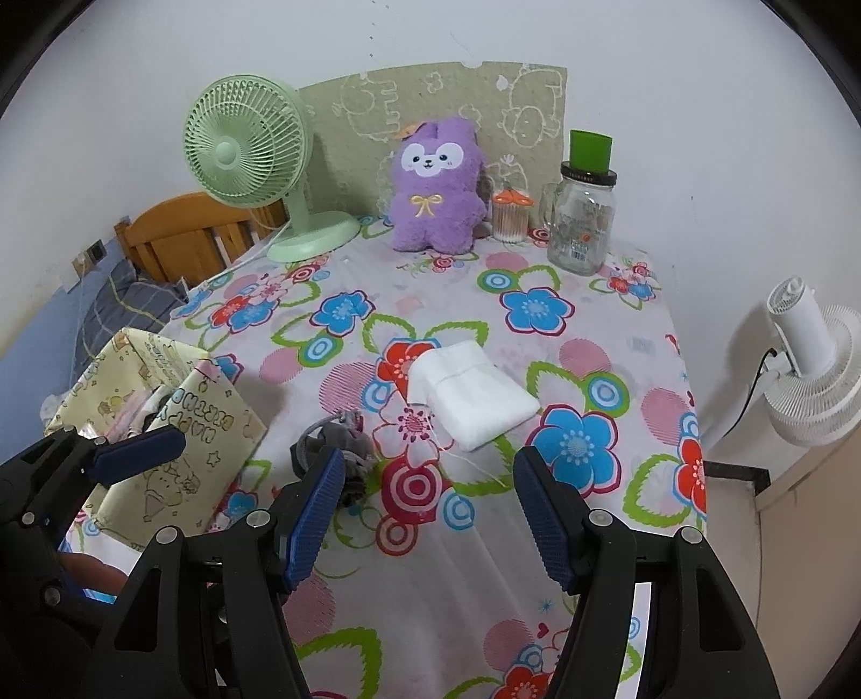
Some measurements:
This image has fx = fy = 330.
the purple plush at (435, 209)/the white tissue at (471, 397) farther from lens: purple plush
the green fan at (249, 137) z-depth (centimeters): 29.8
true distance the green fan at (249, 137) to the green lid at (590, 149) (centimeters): 41.4
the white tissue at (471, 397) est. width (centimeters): 9.1
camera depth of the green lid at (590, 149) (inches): 11.2
